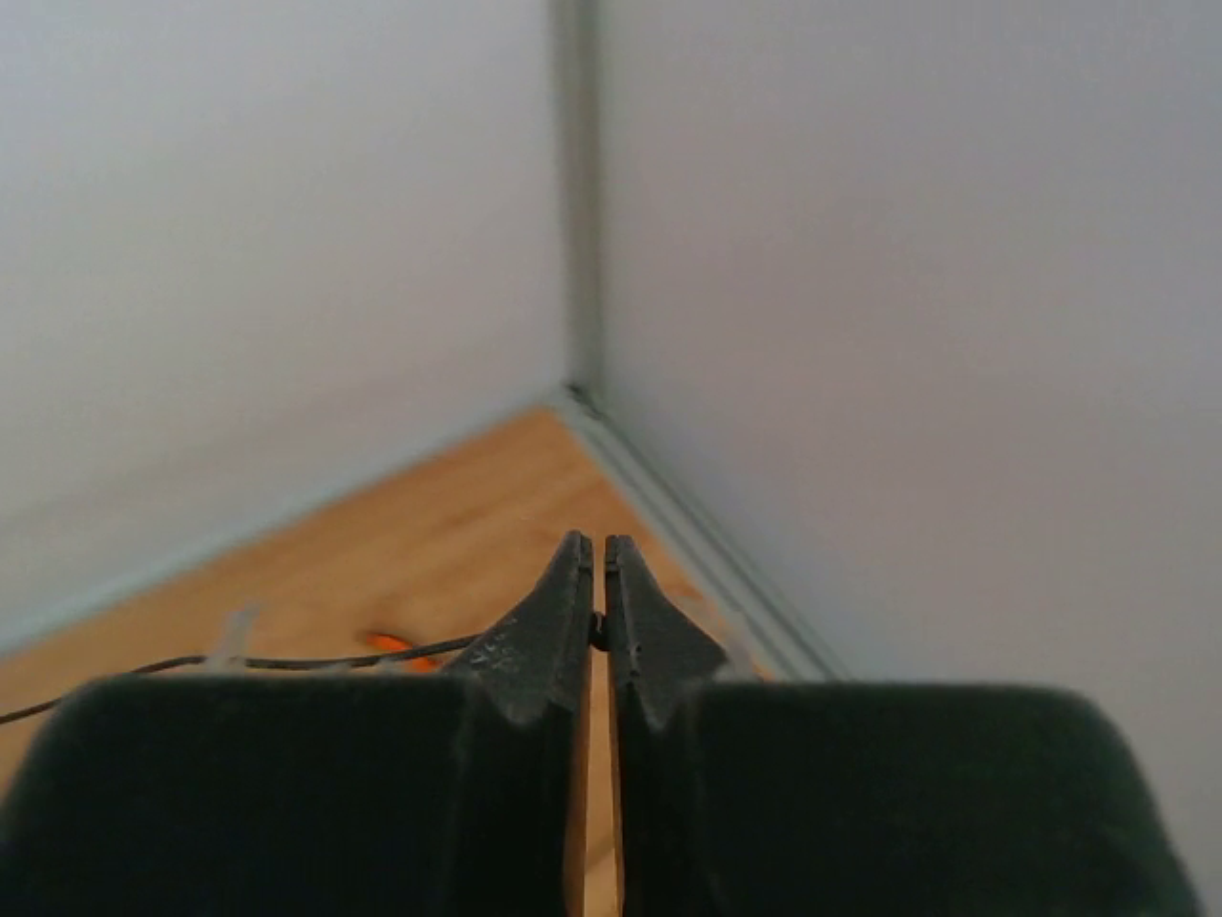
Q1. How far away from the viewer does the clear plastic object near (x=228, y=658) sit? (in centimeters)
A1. 63.3 cm.

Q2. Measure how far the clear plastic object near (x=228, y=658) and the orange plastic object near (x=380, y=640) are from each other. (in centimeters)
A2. 13.5 cm.

